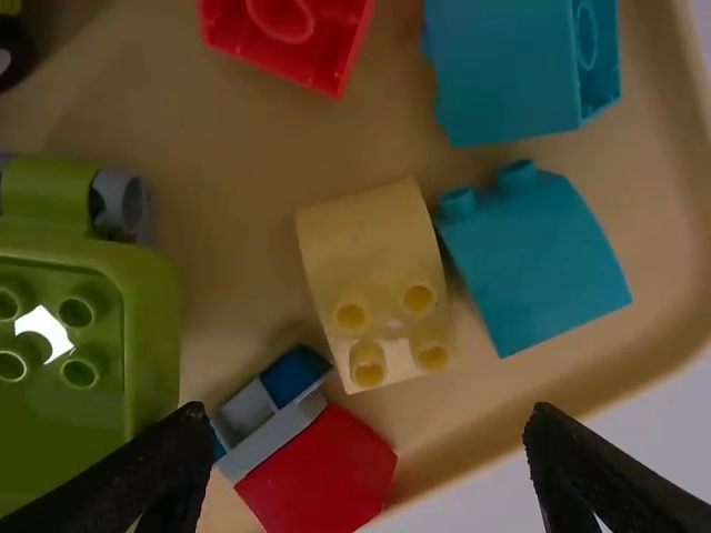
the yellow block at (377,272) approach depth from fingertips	0.9 inches
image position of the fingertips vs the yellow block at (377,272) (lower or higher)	lower
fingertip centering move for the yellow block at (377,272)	right by 0.1 inches / up by 1.0 inches
